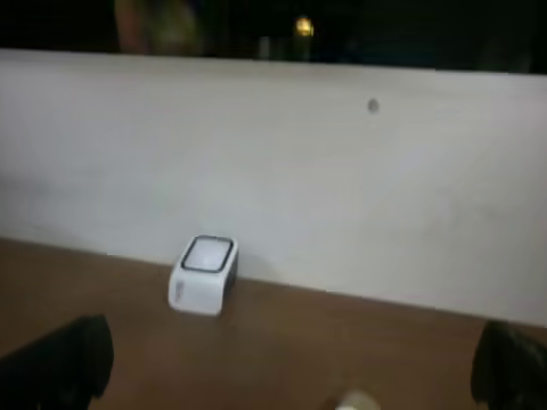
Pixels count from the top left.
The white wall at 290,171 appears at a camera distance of 62.4 centimetres.
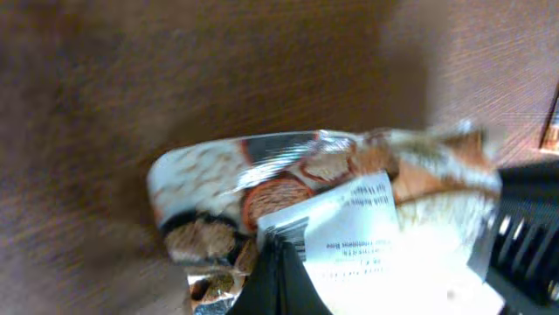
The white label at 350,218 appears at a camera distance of 9.5 centimetres.
